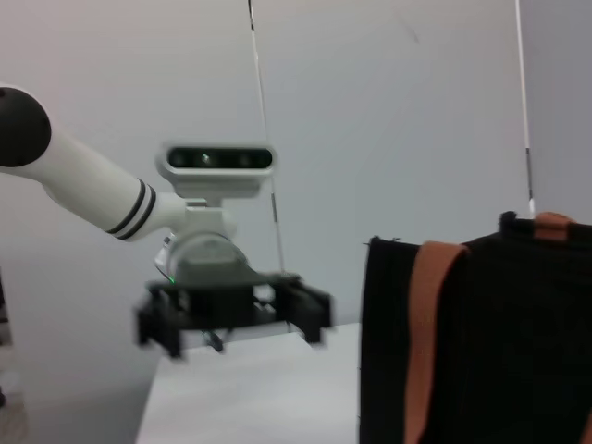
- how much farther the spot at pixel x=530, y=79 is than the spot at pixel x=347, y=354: 15.8 cm
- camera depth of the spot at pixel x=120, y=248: 81.7 cm
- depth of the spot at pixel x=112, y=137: 80.7 cm
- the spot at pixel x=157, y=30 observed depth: 80.6 cm
